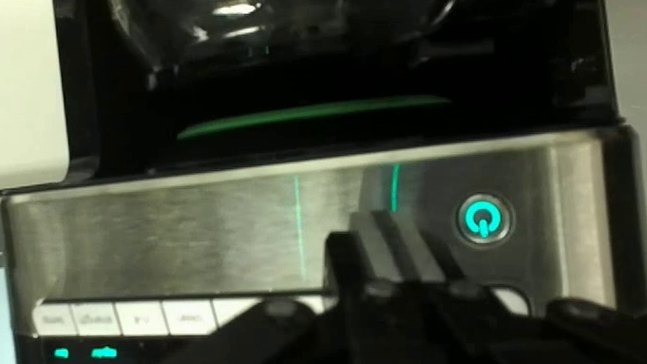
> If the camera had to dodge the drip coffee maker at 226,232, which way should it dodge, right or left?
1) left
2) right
2
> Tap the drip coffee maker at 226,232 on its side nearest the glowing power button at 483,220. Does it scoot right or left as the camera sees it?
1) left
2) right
1
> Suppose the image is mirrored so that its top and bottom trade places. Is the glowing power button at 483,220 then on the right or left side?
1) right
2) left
1
